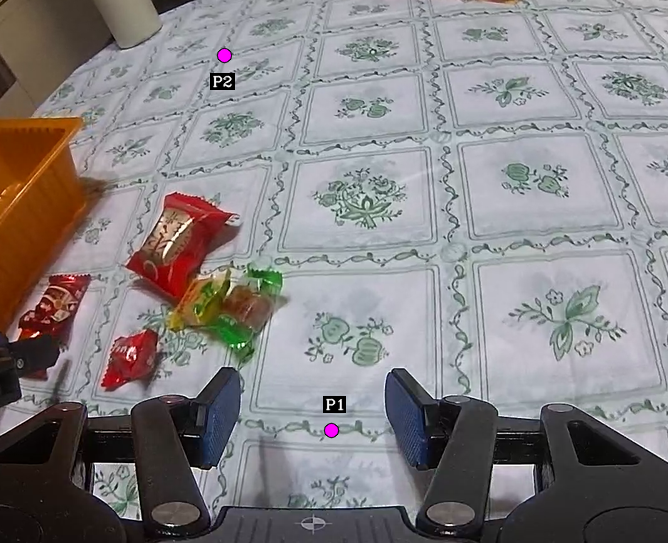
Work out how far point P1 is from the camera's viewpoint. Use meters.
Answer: 0.190
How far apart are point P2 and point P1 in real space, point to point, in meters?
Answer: 0.379
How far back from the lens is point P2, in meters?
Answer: 0.422
